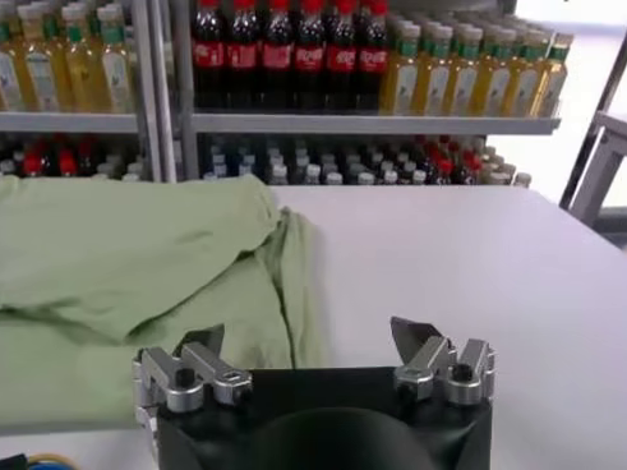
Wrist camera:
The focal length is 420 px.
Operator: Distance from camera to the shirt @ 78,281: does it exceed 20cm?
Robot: Yes.
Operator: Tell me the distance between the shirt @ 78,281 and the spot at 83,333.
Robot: ~5.5cm.
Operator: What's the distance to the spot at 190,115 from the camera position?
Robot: ~88.8cm.
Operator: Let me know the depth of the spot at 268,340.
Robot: ~25.8cm.
